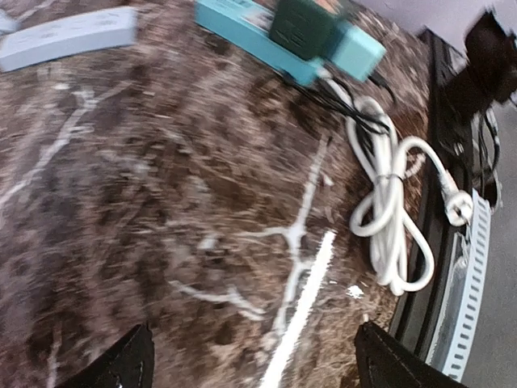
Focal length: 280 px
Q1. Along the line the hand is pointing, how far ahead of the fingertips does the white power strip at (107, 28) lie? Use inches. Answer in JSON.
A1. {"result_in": 8.2}

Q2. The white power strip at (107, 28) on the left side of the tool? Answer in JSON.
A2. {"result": true}

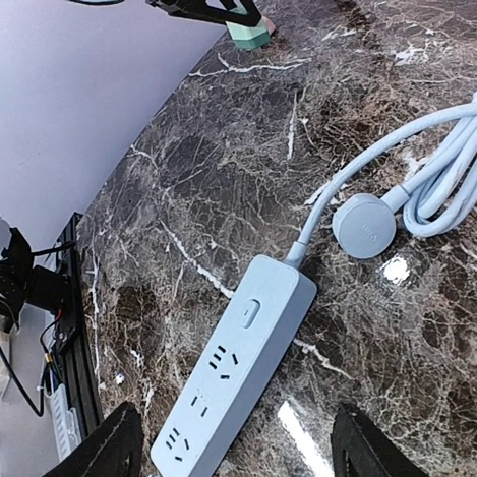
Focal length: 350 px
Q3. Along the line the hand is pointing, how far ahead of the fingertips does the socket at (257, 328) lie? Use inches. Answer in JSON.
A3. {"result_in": 4.1}

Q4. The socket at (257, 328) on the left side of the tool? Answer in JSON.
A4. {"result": false}

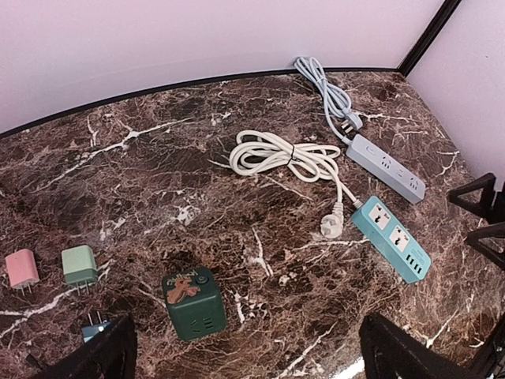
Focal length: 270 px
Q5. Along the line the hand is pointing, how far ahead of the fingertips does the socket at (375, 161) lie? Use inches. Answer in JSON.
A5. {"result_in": 14.2}

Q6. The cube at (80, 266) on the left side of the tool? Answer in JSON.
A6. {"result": true}

